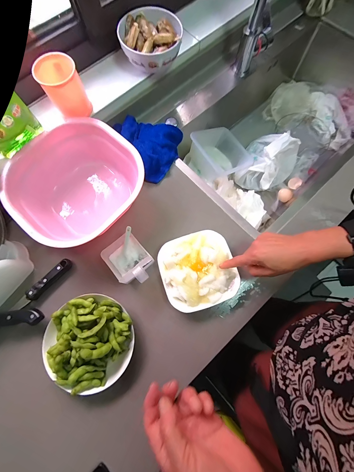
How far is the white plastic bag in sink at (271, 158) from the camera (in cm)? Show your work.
Edges: (234, 182), (300, 141)
Physical size ≈ 24.8 cm
Size in the image = √((300 − 234)² + (182 − 141)²) = 78 px
Focal length ≈ 200 px
Depth = focal length × physical size ÷ size in the image = 200 × 24.8 ÷ 78 = 63.6 cm
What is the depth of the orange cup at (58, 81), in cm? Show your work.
Edges: (47, 52), (74, 118)
Physical size ≈ 16.0 cm
Size in the image = √((74 − 47)² + (118 − 52)²) = 71 px
Depth = focal length × physical size ÷ size in the image = 200 × 16.0 ÷ 71 = 45.1 cm
